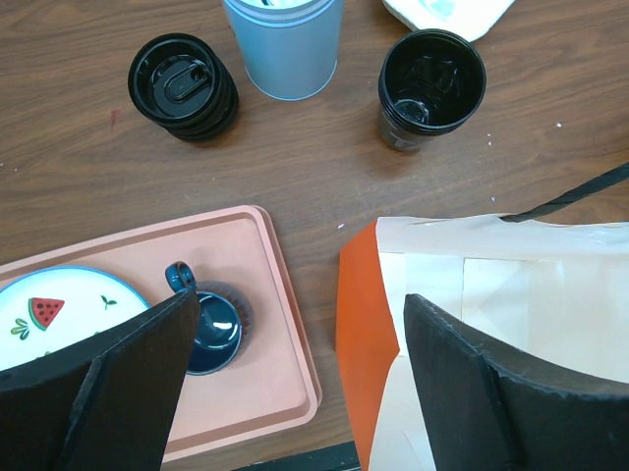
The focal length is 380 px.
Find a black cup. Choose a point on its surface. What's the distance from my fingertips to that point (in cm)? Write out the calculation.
Where the fingertips would meet: pixel (299, 302), depth ≈ 14.8 cm
Black cup: pixel (433, 78), depth ≈ 38.1 cm
Forward = object depth − fingertip depth = 38.1 − 14.8 = 23.3 cm
Right of the fingertips ≈ 12.1 cm
Down from the fingertips ≈ -18.4 cm
Distance = √(forward² + right² + down²) = √(23.3² + 12.1² + (-18.4)²) = 32.1 cm
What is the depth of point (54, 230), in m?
0.423
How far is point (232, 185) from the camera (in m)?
0.429
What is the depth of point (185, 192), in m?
0.427
